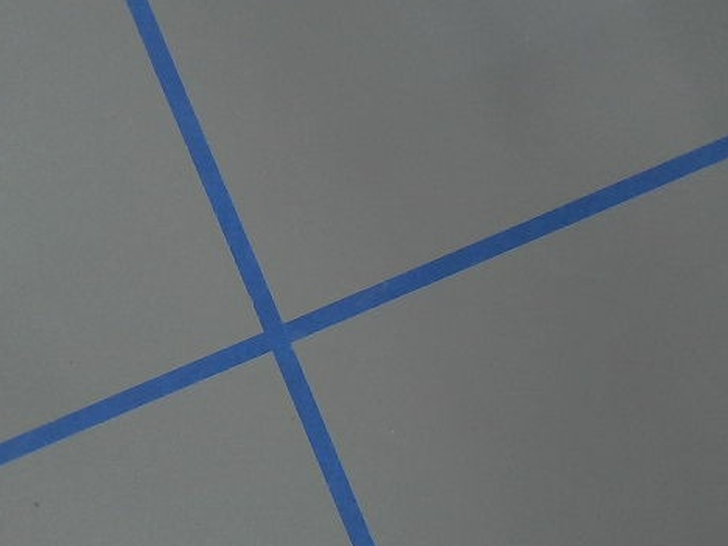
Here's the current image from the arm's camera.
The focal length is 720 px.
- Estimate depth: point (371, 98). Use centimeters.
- 35.8 cm
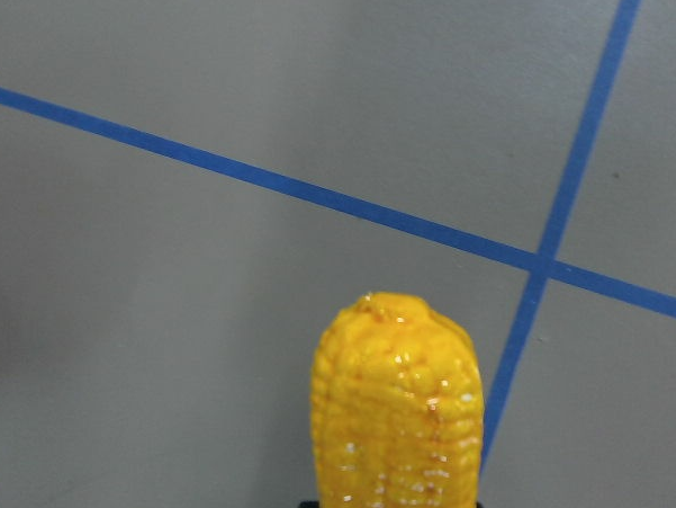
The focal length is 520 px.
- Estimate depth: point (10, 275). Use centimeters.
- 33.7 cm
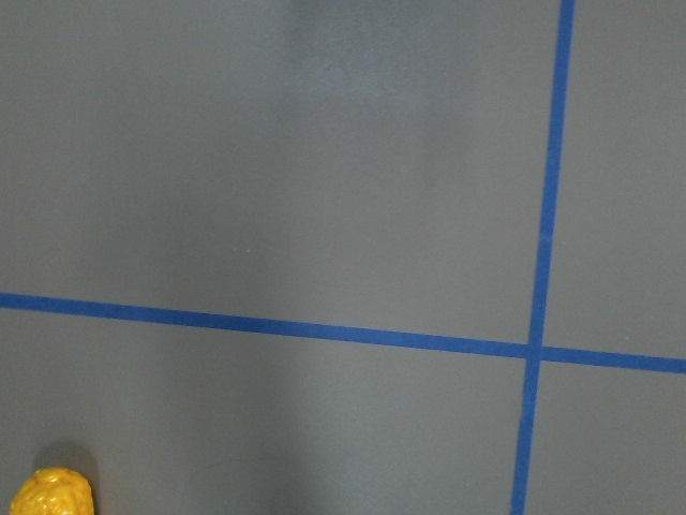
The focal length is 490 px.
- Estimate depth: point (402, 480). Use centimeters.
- 33.8 cm
